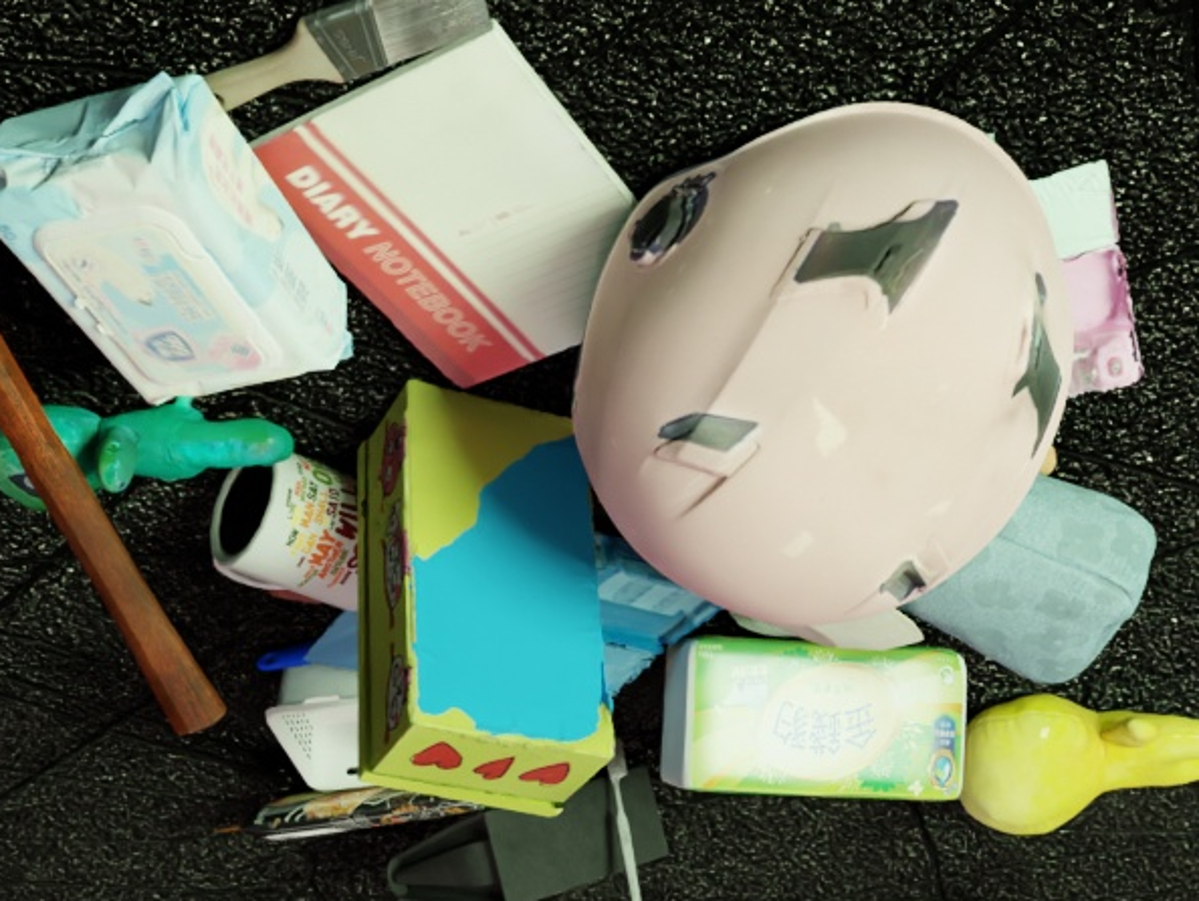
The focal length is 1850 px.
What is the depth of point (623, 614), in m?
1.175
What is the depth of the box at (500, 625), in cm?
101.1
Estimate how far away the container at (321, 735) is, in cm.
131.6
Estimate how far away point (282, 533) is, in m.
1.052
